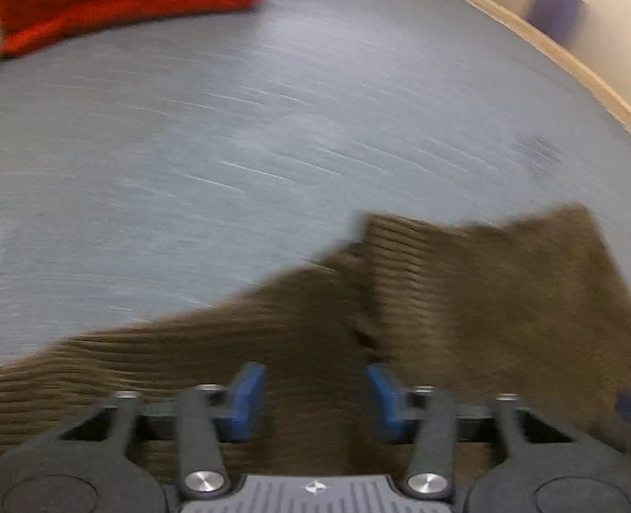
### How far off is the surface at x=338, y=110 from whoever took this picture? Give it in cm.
52.1 centimeters.

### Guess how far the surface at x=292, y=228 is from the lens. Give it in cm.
37.0 centimeters.

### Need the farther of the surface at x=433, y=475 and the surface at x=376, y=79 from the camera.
The surface at x=376, y=79.

